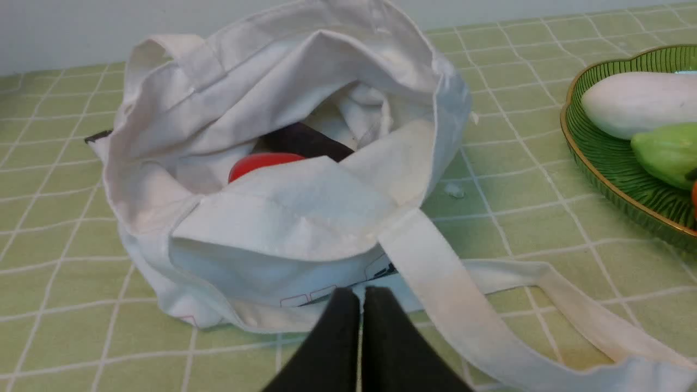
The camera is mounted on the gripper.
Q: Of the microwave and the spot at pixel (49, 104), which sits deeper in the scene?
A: Not visible.
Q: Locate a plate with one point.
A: (607, 160)
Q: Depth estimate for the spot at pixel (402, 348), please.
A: 3.4 inches.
